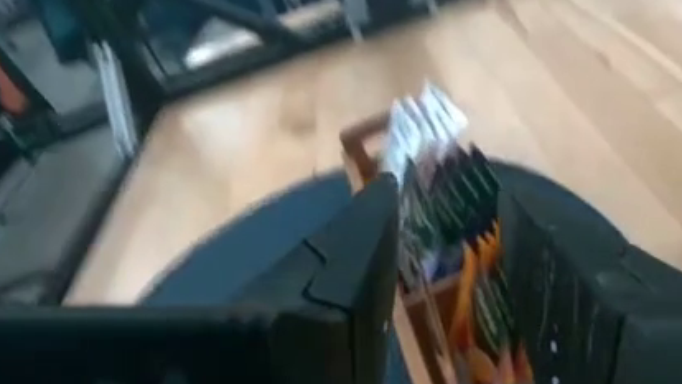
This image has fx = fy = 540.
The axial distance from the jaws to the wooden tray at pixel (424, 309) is 129 millimetres.
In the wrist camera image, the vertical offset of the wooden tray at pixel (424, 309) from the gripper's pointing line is 135 millimetres down.
